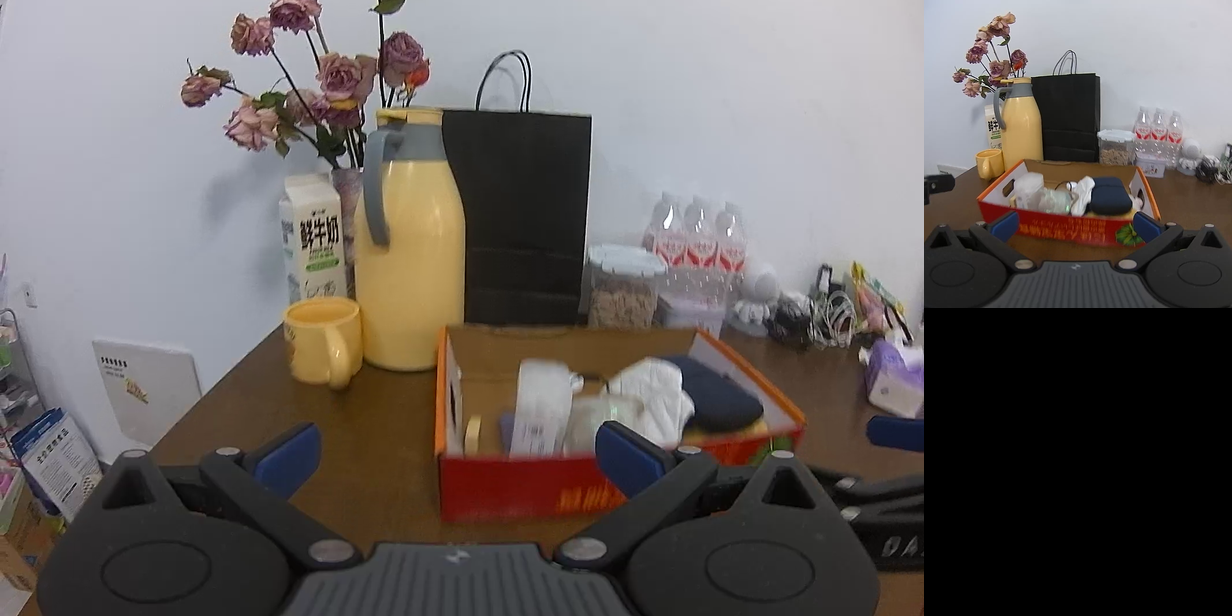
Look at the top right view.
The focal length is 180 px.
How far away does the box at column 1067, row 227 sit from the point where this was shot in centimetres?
26.6 cm
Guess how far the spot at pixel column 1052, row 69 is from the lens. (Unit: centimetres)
67.0 cm
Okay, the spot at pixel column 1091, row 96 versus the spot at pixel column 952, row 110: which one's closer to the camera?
The spot at pixel column 1091, row 96
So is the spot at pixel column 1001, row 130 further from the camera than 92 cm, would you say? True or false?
False
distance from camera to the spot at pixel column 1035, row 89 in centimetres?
61.3 cm
